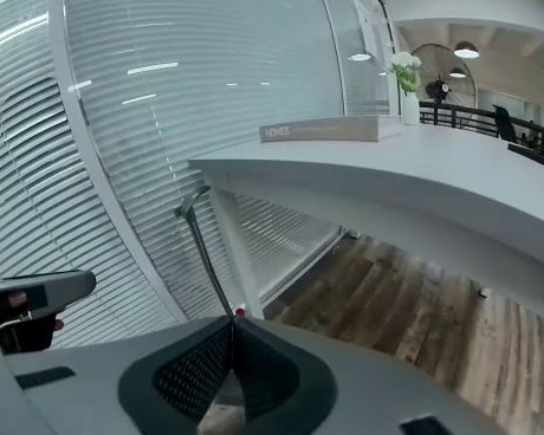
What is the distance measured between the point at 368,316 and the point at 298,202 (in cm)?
78.5

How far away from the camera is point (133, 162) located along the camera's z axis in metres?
0.324

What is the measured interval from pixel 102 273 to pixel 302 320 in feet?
2.570

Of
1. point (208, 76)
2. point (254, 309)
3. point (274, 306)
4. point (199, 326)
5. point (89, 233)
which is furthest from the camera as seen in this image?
point (274, 306)

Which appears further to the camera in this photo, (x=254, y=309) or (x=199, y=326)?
(x=254, y=309)

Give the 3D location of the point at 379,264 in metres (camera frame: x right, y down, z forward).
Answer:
(0.629, 0.258, 0.975)

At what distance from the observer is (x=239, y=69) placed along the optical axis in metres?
0.439

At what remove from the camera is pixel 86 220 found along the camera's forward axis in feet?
0.897

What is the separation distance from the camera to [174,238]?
442 millimetres

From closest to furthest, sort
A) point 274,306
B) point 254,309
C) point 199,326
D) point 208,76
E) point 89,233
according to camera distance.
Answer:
point 199,326
point 89,233
point 208,76
point 254,309
point 274,306

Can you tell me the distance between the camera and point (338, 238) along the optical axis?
1.199 meters

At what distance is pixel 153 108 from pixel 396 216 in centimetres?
48.2

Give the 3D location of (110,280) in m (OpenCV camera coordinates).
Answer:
(-0.418, 0.164, 0.332)

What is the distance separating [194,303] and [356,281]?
0.800 m

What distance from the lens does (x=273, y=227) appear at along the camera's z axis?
72.5 cm

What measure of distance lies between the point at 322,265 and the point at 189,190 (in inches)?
33.56

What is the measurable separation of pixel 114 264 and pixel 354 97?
1321 millimetres

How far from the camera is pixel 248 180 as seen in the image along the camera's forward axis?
0.918 feet

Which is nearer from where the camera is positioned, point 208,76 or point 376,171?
point 376,171

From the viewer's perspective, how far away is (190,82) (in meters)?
0.363

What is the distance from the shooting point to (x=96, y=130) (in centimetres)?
24.7

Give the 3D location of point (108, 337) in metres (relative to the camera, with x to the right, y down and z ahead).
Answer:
(-0.496, 0.376, 0.336)
